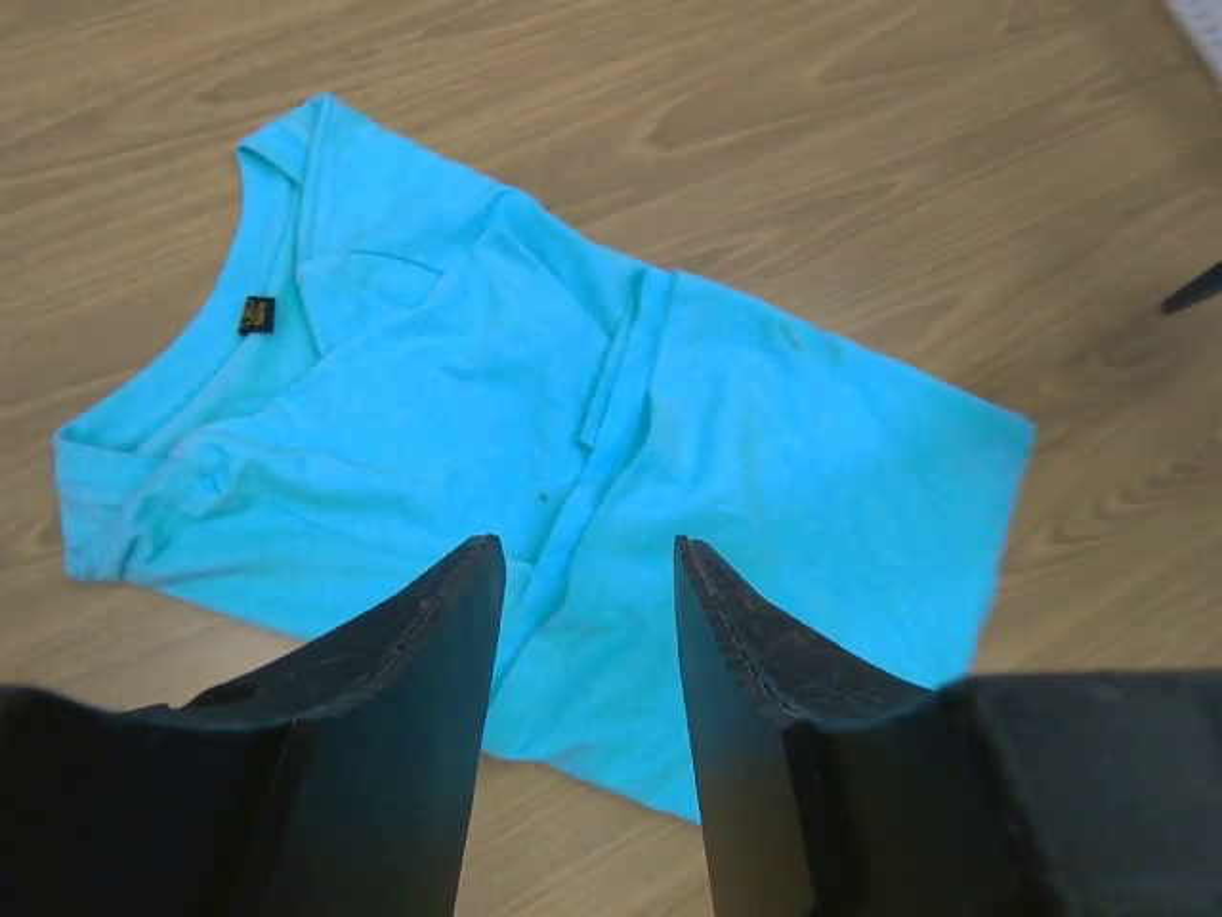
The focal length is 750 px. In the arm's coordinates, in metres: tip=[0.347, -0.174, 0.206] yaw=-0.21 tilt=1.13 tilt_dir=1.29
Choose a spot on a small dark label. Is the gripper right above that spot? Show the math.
Small dark label: pixel (260, 306)
Spot straight below the gripper: (541, 603)
Offset right in the picture ≈ -0.127 m
Offset up in the picture ≈ 0.129 m
Picture right, in the arm's axes = (cos(yaw), sin(yaw)) = (cos(-0.21), sin(-0.21)) = (0.978, -0.208)
Picture up, in the arm's axes = (-sin(yaw), cos(yaw)) = (0.208, 0.978)
Move = offset right * picture right + offset up * picture up = -0.127 * (0.978, -0.208) + 0.129 * (0.208, 0.978) = (-0.097, 0.153) m
New position = tip + move = (0.347, -0.174) + (-0.097, 0.153) = (0.250, -0.021) m
Distance to move = sqrt((-0.097)^2 + 0.153^2) = 0.181 m
Lined up (within 0.02 m)? 0.181 >= 0.02, so no
